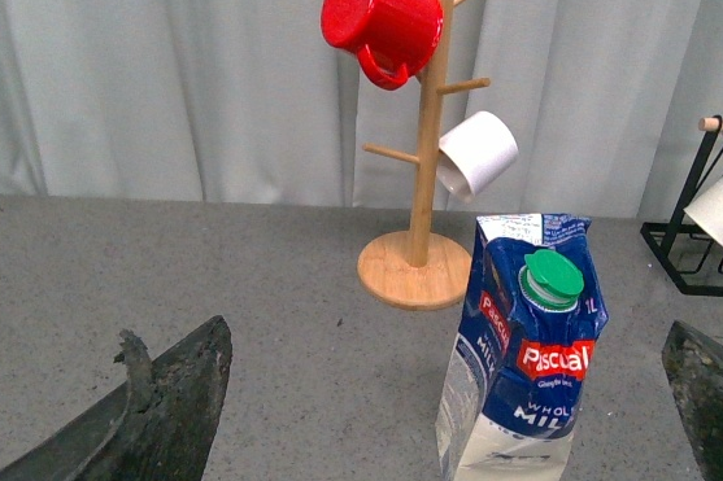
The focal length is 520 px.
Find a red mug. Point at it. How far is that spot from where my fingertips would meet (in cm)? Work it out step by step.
Where the fingertips would meet: pixel (447, 335), depth ~ 10.2 cm
Red mug: pixel (379, 18), depth ~ 37.1 cm
Ahead = object depth - fingertip depth = 37.1 - 10.2 = 26.9 cm
Right of the fingertips ~ -2.1 cm
Down from the fingertips ~ -17.9 cm
Distance = sqrt(ahead**2 + right**2 + down**2) = sqrt(26.9**2 + (-2.1)**2 + (-17.9)**2) = 32.4 cm
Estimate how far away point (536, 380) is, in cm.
26.3
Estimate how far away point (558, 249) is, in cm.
27.8
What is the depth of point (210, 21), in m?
0.576
